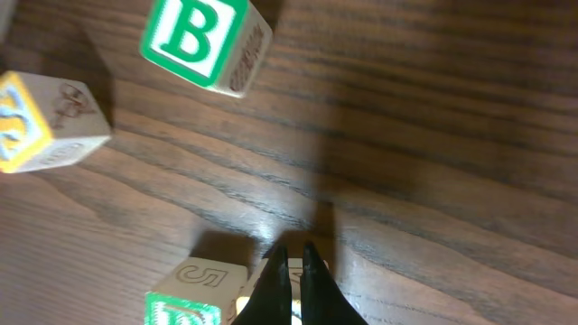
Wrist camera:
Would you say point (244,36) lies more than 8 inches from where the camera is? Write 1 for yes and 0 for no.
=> 0
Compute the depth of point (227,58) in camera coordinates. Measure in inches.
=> approximately 3.6 inches
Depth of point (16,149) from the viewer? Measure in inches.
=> approximately 4.4 inches
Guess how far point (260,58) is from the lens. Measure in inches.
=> approximately 4.6 inches
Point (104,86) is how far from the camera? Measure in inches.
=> approximately 5.3 inches
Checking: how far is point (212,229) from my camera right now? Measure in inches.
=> approximately 5.2 inches
